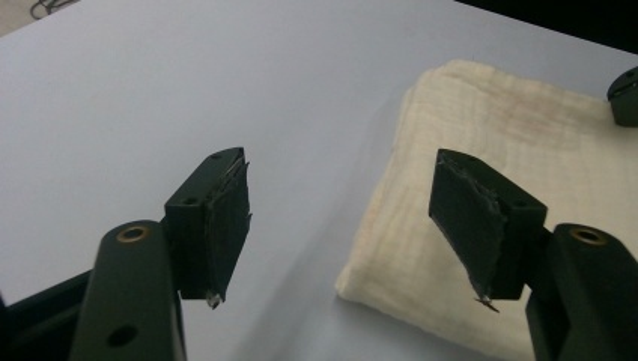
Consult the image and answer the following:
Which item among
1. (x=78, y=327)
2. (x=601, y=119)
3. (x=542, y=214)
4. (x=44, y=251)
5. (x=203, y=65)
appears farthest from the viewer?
(x=203, y=65)

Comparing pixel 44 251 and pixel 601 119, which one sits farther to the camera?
pixel 601 119

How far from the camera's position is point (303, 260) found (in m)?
0.152

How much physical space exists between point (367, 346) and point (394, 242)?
4.3 centimetres

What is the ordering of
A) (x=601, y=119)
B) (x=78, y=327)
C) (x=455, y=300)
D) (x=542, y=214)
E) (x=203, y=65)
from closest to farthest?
(x=78, y=327) → (x=542, y=214) → (x=455, y=300) → (x=601, y=119) → (x=203, y=65)

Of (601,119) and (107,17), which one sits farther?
(107,17)

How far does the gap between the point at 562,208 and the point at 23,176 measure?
28.2cm

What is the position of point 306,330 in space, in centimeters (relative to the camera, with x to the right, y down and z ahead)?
(-0.5, 6.3, 13.5)

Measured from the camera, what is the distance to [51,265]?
150 millimetres

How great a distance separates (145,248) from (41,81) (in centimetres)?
23.3

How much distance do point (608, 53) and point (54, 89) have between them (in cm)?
39.8

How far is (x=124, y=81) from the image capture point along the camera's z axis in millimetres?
222

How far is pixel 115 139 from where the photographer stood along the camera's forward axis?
19.3 centimetres

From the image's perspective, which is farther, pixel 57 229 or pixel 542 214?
pixel 57 229

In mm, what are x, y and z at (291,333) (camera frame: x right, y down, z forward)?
(-11, 64, 134)

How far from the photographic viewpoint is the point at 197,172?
0.089m

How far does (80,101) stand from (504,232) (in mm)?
249

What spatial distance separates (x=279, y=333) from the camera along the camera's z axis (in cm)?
13.4

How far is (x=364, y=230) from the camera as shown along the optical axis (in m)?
0.156

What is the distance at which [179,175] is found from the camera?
7.03 inches

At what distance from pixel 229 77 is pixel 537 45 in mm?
233

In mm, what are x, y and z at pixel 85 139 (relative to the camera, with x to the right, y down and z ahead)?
(-139, -24, 193)

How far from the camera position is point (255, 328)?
0.443ft
